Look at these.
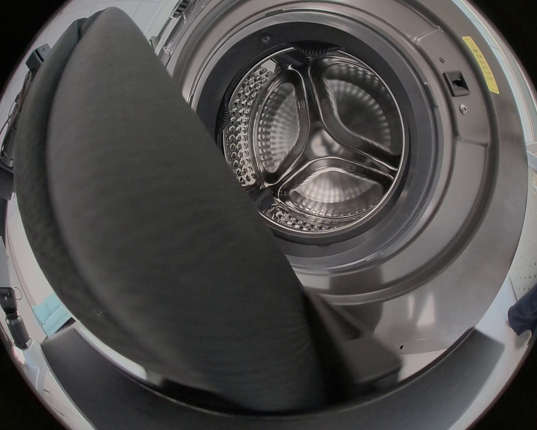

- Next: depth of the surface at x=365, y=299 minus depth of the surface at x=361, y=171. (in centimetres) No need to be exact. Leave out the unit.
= -19
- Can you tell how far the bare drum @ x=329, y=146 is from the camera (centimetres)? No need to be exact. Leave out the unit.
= 36
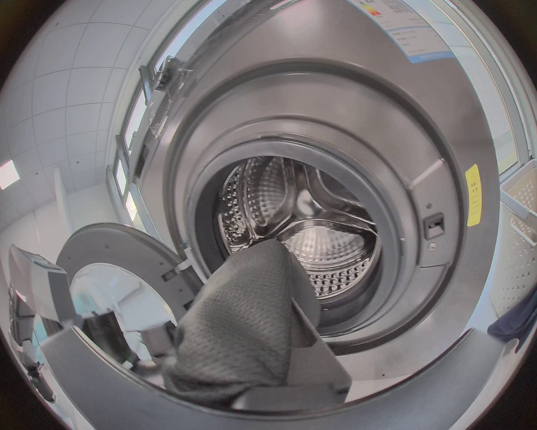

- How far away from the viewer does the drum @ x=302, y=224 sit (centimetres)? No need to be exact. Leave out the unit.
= 47
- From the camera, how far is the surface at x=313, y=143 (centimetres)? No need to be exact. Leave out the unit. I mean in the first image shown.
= 37
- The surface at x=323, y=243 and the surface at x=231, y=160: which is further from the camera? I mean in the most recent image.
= surface at x=323, y=243
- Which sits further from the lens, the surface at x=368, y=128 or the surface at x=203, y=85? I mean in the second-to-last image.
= surface at x=368, y=128
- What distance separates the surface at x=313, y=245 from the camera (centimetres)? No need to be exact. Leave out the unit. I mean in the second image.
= 48
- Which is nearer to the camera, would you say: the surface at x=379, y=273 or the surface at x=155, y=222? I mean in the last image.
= surface at x=379, y=273
